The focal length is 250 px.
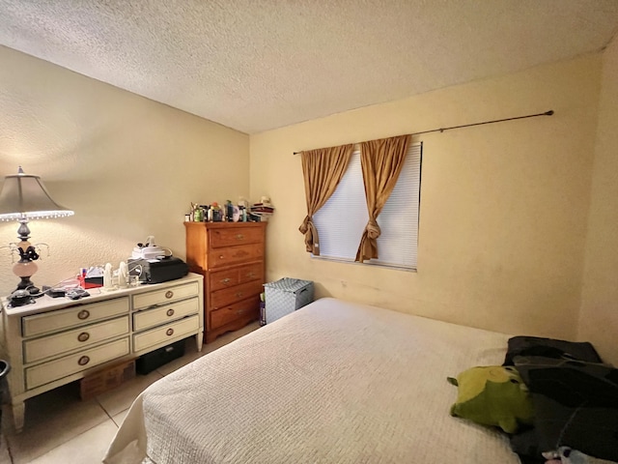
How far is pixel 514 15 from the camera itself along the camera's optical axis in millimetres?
1333

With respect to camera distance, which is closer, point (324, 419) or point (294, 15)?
point (324, 419)

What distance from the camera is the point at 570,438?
767 mm

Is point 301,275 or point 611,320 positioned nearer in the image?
point 611,320

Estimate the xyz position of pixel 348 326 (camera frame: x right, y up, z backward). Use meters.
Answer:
(0.30, -0.73, -1.92)

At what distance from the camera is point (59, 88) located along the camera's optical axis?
1.88m

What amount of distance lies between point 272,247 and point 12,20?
261cm

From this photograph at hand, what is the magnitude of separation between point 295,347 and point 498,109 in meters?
2.30

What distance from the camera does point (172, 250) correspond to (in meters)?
2.63

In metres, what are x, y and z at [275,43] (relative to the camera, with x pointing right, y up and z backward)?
(-0.21, 1.20, -1.58)

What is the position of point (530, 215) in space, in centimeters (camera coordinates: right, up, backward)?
(163, 12, -182)

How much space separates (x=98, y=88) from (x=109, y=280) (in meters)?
1.60

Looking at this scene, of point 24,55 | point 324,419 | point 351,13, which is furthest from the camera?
point 24,55

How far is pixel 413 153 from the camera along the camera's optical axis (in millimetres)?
2258

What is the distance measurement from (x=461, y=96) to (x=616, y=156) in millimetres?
1057

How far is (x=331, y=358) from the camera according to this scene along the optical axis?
4.87ft

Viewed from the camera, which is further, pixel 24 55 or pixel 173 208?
pixel 173 208

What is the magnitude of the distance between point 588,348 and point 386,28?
216 cm

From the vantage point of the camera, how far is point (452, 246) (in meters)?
2.11

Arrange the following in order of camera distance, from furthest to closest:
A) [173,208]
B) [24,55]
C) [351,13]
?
[173,208], [24,55], [351,13]

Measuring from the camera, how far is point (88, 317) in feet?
5.65

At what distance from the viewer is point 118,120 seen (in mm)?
2195

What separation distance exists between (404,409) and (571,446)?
53 cm
